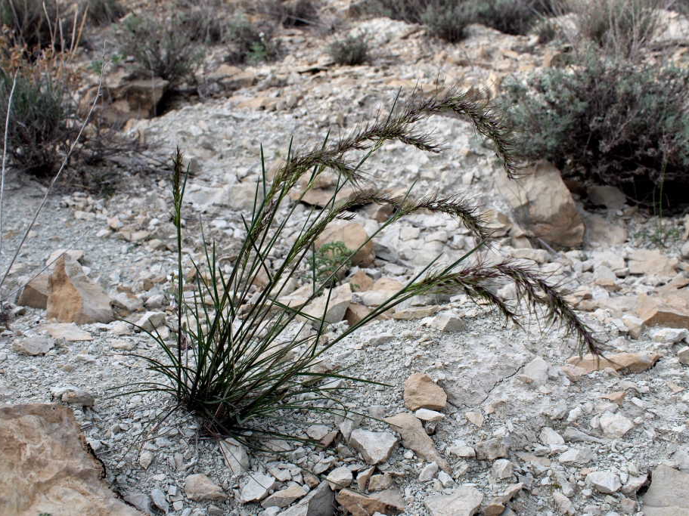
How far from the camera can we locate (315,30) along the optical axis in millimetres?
6568

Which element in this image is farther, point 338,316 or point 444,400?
point 338,316

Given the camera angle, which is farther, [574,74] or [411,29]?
[411,29]

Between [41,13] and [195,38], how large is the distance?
162cm

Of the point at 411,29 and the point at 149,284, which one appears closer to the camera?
the point at 149,284

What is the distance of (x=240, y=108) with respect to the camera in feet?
16.3

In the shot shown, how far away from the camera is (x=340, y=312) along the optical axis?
2.45m

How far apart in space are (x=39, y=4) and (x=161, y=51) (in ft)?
5.21

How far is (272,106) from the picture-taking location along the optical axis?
495 cm

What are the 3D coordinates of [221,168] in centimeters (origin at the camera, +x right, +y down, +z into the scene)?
(-92, -67, 419)

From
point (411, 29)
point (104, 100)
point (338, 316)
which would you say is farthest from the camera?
point (411, 29)

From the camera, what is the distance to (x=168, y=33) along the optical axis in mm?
5417

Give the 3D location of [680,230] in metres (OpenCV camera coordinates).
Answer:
(2.11, -0.17, 3.61)

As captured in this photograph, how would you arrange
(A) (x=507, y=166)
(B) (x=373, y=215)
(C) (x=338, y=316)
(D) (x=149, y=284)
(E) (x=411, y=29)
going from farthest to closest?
1. (E) (x=411, y=29)
2. (B) (x=373, y=215)
3. (D) (x=149, y=284)
4. (C) (x=338, y=316)
5. (A) (x=507, y=166)

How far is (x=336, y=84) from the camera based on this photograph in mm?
5136

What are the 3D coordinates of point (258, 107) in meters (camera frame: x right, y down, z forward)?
(-0.76, -1.32, 4.95)

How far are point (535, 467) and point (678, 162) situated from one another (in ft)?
9.04

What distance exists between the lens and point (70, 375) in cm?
186

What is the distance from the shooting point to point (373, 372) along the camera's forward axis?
2.00m

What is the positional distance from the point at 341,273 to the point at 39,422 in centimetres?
180

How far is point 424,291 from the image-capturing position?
129cm

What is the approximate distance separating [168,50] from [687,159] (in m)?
4.37

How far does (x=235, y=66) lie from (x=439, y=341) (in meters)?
4.70
